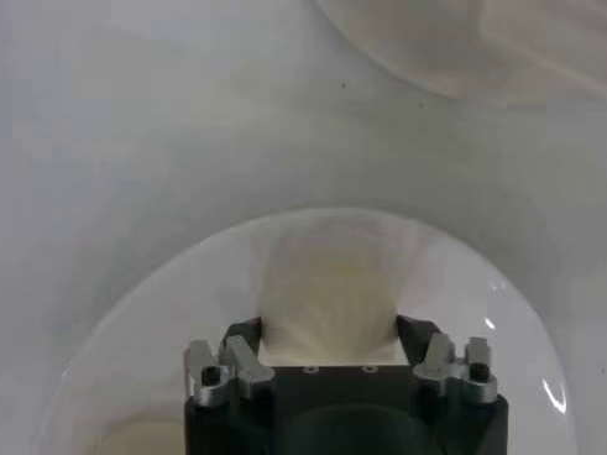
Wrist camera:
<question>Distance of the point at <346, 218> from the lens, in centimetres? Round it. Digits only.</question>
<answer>22</answer>
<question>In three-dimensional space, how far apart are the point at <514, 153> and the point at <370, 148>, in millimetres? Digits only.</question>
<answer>100</answer>
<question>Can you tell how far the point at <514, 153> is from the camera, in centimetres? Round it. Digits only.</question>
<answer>26</answer>
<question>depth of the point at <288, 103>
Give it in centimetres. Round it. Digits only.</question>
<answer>24</answer>
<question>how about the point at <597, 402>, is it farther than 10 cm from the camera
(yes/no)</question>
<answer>Yes.</answer>
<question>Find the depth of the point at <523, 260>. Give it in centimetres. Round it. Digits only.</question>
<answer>27</answer>
